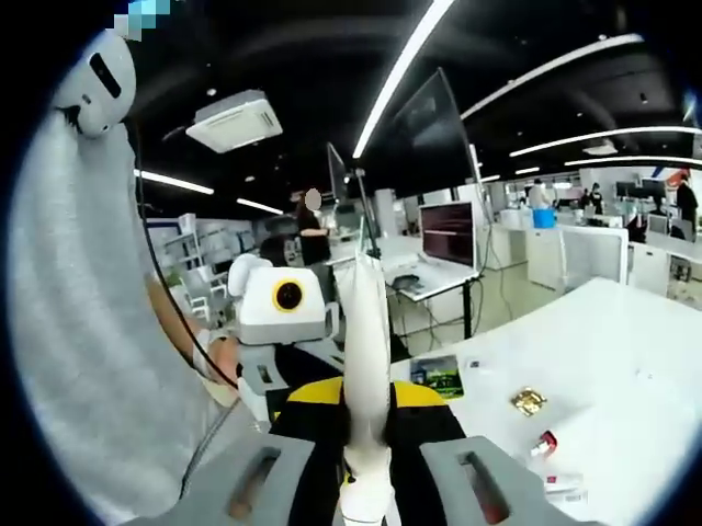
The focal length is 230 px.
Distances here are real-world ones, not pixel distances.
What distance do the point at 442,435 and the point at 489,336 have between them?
61.0 cm

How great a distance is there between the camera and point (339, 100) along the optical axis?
2.335 m

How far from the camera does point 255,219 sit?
16.301 feet

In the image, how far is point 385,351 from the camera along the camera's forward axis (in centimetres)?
8.7

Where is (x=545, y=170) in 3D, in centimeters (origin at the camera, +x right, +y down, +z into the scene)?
(436.4, -253.2, 394.5)

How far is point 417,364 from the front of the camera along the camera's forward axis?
0.534 metres

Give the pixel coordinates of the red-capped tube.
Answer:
(543, 444)

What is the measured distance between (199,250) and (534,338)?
512.2 cm

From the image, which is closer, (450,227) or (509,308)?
(450,227)

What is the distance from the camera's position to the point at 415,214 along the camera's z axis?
16.121 ft

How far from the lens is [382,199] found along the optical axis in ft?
15.589

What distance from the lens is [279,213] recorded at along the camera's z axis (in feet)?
16.474

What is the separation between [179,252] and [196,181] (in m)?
1.578

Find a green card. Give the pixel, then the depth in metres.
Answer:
(439,376), 0.464 metres

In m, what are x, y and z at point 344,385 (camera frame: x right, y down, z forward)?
(-0.008, 0.044, 0.085)

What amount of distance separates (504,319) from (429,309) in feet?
2.550

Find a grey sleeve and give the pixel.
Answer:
(99, 329)

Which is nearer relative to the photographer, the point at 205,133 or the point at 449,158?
the point at 449,158

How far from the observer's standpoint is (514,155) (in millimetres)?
4282

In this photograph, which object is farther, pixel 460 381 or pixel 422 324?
pixel 422 324
